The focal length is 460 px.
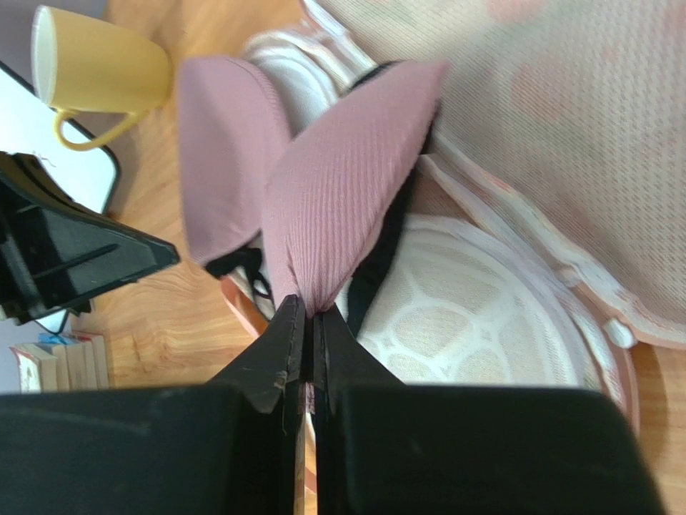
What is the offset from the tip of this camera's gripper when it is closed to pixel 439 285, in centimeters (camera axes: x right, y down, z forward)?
(5.3, -0.4, 6.0)

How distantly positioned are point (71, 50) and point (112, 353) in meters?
0.417

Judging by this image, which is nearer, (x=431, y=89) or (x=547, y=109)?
(x=431, y=89)

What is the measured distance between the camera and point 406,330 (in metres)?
0.229

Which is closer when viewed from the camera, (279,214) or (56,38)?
(279,214)

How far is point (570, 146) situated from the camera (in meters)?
0.175

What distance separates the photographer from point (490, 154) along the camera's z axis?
0.197 meters

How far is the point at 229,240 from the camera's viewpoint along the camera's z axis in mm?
301

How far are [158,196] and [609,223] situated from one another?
0.419m

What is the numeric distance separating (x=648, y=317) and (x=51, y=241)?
0.296 m

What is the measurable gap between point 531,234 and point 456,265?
0.034m

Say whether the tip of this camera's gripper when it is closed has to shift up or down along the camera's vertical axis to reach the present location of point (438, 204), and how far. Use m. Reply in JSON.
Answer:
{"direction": "up", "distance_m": 0.040}

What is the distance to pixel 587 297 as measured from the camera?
6.66 inches

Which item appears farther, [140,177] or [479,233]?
[140,177]

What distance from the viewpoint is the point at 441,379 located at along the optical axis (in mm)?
222

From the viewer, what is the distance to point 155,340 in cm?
50.6

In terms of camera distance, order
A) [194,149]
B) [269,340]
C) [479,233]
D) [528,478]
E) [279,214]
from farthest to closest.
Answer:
1. [194,149]
2. [479,233]
3. [279,214]
4. [269,340]
5. [528,478]

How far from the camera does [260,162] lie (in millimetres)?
282

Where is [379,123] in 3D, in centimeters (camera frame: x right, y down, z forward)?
(1.2, -4.4, 15.2)

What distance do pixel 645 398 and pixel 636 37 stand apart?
0.413 feet

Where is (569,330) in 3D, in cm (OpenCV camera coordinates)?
(8.1, 2.6, 17.0)

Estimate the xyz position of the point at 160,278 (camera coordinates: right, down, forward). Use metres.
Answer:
(-0.196, 0.023, 0.483)

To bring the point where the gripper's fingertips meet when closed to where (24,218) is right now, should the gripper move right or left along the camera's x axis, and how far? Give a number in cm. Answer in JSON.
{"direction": "left", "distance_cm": 17.6}

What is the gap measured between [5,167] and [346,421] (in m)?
0.296

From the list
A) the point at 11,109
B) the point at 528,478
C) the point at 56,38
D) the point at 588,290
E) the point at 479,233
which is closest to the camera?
the point at 528,478

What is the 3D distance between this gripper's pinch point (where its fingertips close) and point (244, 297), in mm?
200

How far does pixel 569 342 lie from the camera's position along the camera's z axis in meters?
0.171
